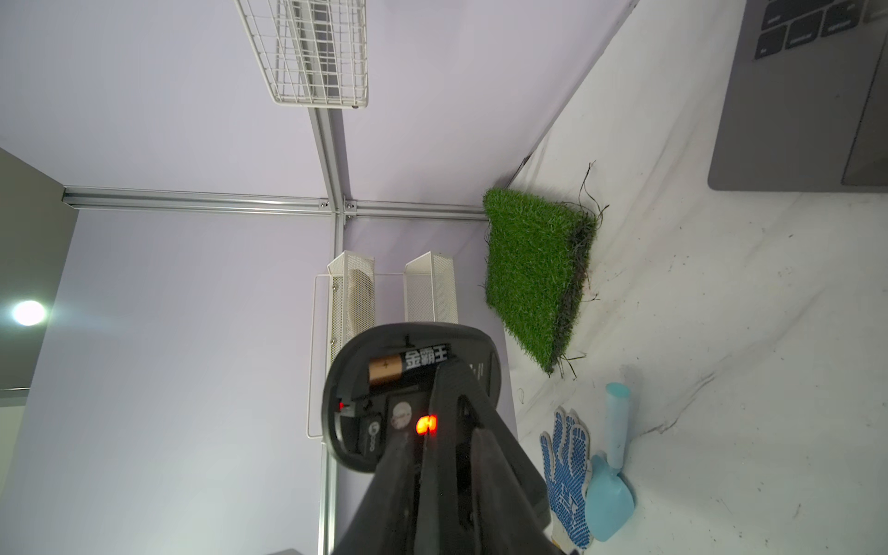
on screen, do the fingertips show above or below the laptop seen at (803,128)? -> Below
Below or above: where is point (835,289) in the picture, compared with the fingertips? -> Above
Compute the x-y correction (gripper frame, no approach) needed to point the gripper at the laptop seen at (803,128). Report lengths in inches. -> Right: 9.9 inches; up: 2.9 inches
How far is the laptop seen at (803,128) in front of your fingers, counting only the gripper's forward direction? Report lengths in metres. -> Approx. 0.174 metres
